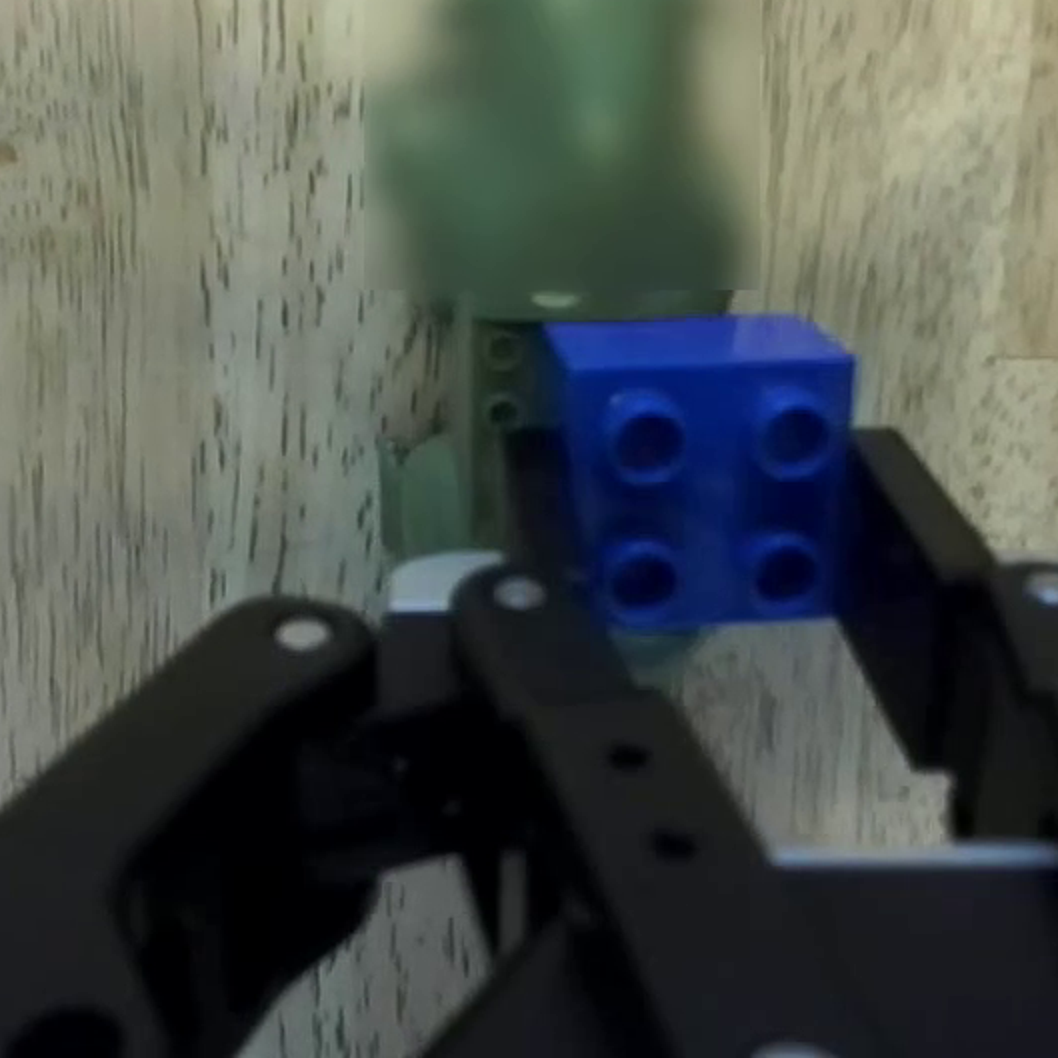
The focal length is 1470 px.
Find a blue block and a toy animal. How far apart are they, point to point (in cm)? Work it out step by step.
Blue block: at (711, 477), depth ≈ 15.9 cm
Toy animal: at (575, 101), depth ≈ 16.9 cm
Offset across the image ≈ 4.5 cm
Depth offset = 16.9 − 15.9 = 1.0 cm
Total distance = √(offset across the image² + depth offset²) = √(4.5² + 1.0²) = 4.6 cm
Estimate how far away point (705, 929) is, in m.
0.08
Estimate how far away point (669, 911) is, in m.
0.08
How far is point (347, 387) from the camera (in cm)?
23.1
